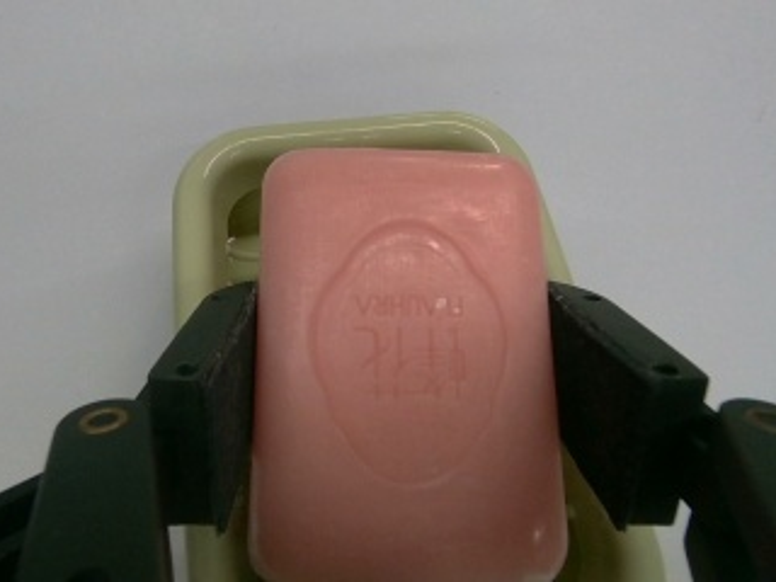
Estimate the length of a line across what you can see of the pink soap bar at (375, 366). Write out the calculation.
Real size: about 4.7 cm
Edge pixels: (258, 366), (551, 366)
Apparent size = 551 - 258 = 293 px
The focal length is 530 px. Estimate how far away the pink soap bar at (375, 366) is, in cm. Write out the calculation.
Depth = focal length * real size / apparent size = 530 * 4.7 / 293 = 8.5 cm
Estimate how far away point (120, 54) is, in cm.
17.3
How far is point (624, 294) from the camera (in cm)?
15.0
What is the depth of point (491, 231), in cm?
8.7
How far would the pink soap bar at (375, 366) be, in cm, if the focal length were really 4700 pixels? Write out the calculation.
Depth = focal length * real size / apparent size = 4700 * 4.7 / 293 = 75.4 cm
